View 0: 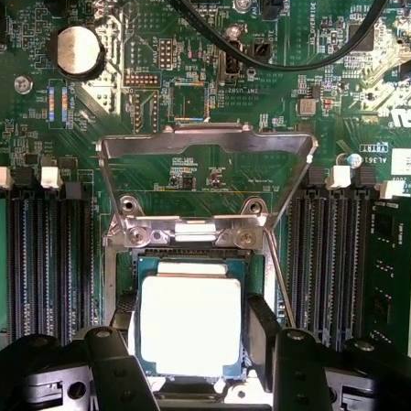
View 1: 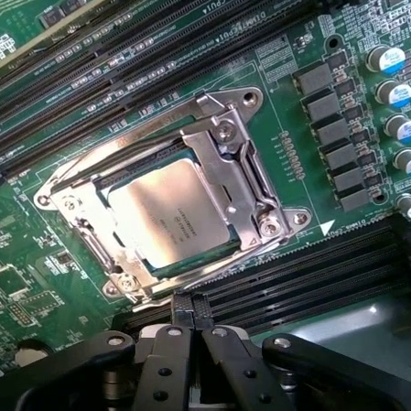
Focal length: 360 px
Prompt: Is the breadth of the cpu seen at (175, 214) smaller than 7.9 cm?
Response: yes

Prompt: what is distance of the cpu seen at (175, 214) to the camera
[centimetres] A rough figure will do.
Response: about 15 cm

